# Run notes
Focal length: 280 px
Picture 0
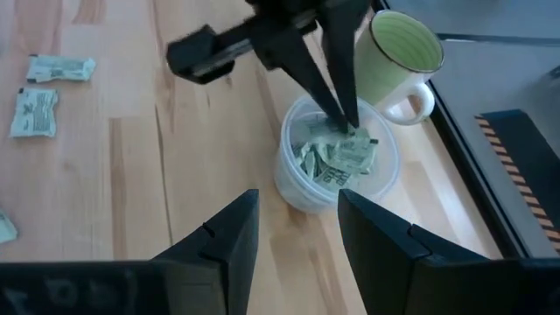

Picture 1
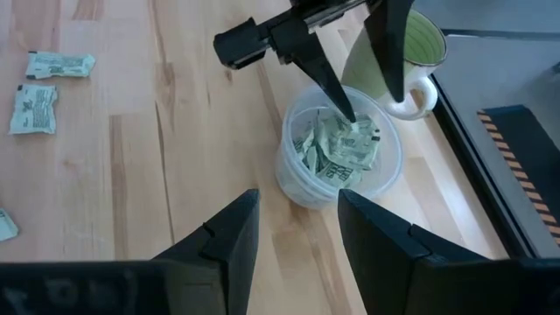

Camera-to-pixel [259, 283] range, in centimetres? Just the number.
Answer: 24.8
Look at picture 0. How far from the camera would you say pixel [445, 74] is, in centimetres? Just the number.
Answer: 188.3
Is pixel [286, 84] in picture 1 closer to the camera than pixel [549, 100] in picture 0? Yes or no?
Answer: yes
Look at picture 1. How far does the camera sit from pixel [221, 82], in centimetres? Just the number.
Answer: 33.0
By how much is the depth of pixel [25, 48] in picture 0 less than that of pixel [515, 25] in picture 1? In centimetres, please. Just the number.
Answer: 207.4
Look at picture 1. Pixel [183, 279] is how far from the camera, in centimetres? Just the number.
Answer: 3.8
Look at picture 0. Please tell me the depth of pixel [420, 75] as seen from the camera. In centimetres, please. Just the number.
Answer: 28.0
